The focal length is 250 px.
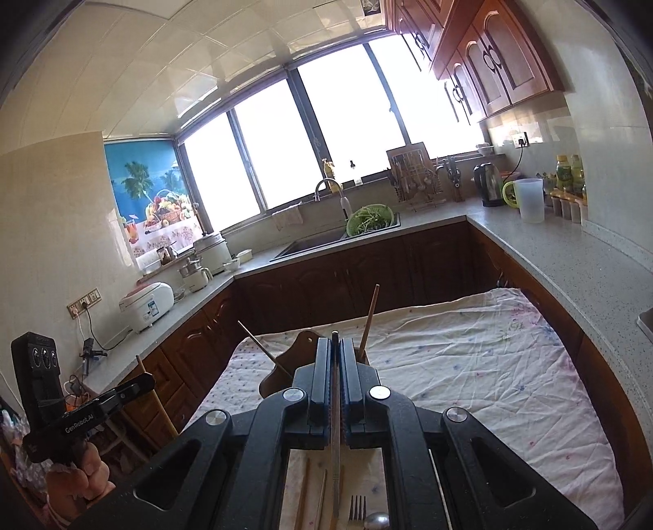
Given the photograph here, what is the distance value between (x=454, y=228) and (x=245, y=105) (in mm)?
2018

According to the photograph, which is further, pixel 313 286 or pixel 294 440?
pixel 313 286

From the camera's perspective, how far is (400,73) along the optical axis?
1397mm

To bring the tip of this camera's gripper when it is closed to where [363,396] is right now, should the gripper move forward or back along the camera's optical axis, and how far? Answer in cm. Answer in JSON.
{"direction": "back", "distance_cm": 5.0}

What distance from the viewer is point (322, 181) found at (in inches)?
64.03

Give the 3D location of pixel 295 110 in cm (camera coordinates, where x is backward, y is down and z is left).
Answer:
(-172.0, -140.1, 30.1)

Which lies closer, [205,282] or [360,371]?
[360,371]

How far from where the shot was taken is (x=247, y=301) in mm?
1616

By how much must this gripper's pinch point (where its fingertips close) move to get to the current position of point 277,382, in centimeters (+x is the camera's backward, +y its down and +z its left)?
(-21.9, 11.7, 8.2)

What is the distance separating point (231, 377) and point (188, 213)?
6.696 feet

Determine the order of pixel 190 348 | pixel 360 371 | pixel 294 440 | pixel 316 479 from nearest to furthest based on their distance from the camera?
pixel 294 440 < pixel 360 371 < pixel 316 479 < pixel 190 348

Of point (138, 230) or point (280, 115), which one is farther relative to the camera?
point (280, 115)

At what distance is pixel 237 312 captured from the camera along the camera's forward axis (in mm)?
1528

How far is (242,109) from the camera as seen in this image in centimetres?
178.6

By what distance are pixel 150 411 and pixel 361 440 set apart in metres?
1.220

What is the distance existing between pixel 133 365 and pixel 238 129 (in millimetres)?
2030

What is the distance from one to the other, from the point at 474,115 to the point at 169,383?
2129mm

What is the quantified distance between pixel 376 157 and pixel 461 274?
109.3 centimetres

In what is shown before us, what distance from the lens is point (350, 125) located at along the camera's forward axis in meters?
1.681

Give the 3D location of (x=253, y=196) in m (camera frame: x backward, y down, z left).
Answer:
(-2.100, -0.747, 0.702)

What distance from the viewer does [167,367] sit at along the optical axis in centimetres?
95.6

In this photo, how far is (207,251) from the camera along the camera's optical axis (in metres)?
1.745

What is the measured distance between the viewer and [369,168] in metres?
1.776

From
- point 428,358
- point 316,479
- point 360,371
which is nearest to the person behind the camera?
point 360,371

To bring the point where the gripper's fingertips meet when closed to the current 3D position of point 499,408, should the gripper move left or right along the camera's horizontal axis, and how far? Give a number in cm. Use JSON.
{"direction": "right", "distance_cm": 25.0}

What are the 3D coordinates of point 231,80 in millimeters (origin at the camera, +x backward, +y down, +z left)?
(-1513, -1700, 859)

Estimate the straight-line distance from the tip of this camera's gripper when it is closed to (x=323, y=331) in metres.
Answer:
0.522
